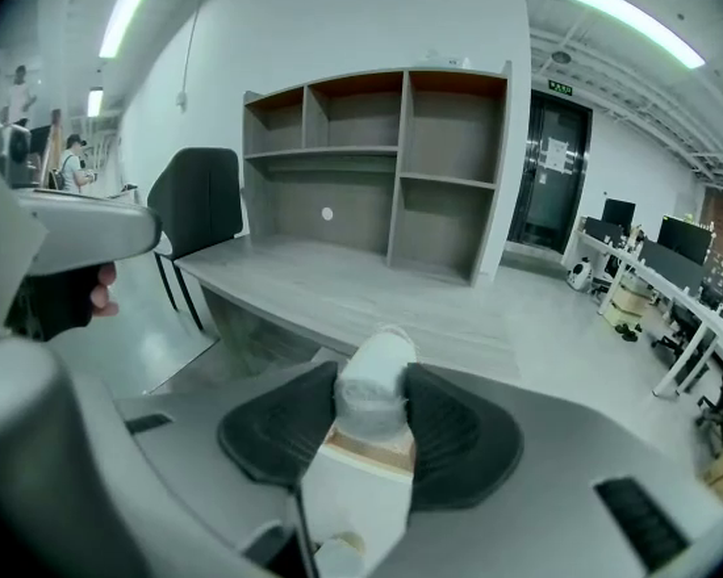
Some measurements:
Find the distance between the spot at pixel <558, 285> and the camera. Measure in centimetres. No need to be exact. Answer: 191cm
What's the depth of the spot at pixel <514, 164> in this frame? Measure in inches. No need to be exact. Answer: 16in
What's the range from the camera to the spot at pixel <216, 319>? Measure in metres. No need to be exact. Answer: 0.70m
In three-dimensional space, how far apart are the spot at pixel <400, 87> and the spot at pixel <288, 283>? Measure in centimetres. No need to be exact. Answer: 64cm
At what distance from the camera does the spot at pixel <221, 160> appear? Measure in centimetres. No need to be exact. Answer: 63cm
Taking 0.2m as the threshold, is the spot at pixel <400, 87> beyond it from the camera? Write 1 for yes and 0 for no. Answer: 1
